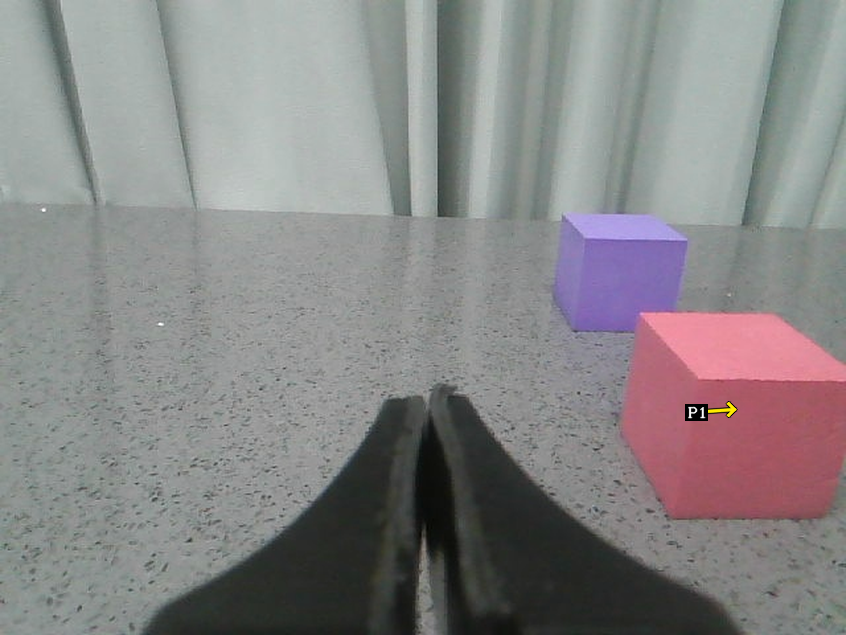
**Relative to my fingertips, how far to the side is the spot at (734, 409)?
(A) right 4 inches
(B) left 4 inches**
(A)

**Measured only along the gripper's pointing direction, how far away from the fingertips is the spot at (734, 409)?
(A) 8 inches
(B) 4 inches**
(B)

